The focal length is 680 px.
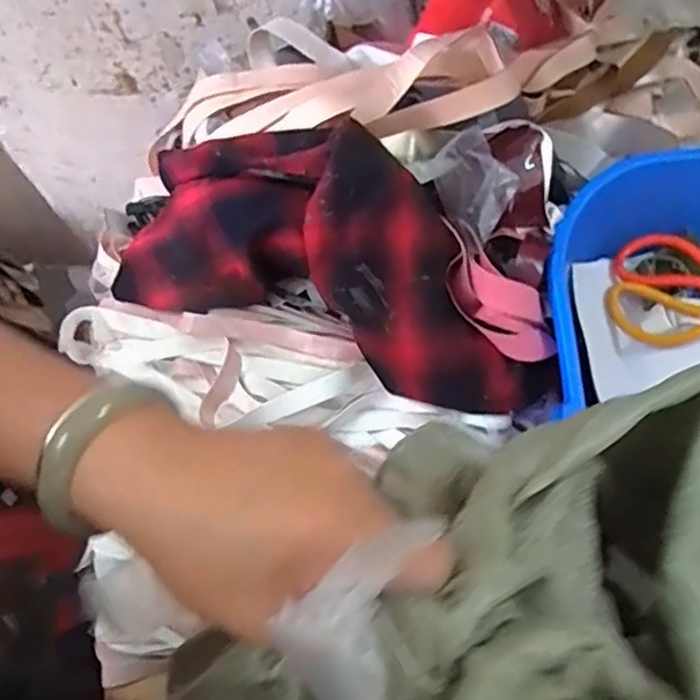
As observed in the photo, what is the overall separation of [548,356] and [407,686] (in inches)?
14.67

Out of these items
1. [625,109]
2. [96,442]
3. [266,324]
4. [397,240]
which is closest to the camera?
[96,442]

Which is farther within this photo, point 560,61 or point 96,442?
point 560,61

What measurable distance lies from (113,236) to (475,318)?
0.39 meters

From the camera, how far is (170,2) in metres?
0.66

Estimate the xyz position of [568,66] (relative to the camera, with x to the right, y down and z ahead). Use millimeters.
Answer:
(200, -259, 616)

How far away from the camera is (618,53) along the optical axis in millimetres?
678

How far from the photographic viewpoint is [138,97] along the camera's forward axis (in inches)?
31.06

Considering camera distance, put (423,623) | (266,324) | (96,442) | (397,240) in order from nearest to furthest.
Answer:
(423,623), (96,442), (397,240), (266,324)

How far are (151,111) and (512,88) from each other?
1.506 ft

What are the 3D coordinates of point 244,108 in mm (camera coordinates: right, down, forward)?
(-99, -227, 635)

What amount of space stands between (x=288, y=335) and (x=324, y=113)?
0.20 m

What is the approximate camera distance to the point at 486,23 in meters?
0.63

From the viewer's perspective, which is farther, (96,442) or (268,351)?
(268,351)

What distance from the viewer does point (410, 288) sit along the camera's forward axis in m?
0.55

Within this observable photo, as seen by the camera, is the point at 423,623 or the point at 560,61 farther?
the point at 560,61

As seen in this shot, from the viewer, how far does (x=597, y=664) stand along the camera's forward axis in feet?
0.69

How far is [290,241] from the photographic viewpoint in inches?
22.72

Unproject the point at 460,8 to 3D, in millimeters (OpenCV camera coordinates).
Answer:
(101, -312, 618)

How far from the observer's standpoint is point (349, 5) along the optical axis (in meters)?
0.61

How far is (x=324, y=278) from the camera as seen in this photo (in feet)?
1.83

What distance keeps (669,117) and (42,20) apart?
0.65m

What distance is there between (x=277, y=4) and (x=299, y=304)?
29.3 centimetres
